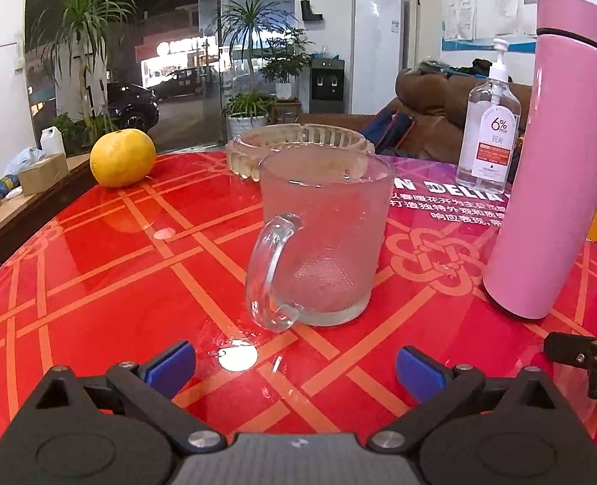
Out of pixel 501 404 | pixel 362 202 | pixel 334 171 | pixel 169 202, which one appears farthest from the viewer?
pixel 169 202

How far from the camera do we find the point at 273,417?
13.2cm

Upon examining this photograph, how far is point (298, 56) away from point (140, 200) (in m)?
2.951

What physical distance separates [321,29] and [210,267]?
3.213 metres

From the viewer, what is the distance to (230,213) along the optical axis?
308 millimetres

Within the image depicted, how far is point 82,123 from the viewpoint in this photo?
2.013 meters

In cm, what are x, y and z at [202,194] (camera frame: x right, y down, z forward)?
(-11.0, -5.7, 35.0)

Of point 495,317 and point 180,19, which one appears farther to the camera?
point 180,19

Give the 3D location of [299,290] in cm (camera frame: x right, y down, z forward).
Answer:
(0.1, 2.6, 16.6)

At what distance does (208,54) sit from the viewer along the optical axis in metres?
2.849

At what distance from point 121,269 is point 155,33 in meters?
3.581

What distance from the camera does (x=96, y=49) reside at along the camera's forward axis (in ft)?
6.104

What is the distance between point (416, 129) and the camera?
1.425 metres

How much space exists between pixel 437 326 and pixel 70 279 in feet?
0.942

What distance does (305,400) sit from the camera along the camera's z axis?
0.461 feet

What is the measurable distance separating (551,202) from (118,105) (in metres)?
3.396

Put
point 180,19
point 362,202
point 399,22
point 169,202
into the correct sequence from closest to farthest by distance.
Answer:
point 362,202 → point 169,202 → point 399,22 → point 180,19

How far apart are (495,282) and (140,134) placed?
43.8 centimetres

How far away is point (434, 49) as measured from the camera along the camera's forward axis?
6.390ft

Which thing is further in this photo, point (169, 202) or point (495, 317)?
point (169, 202)

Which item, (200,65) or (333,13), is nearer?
(333,13)

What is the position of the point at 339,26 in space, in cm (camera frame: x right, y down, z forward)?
(39.1, -212.4, 254.4)

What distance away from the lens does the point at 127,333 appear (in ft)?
0.567
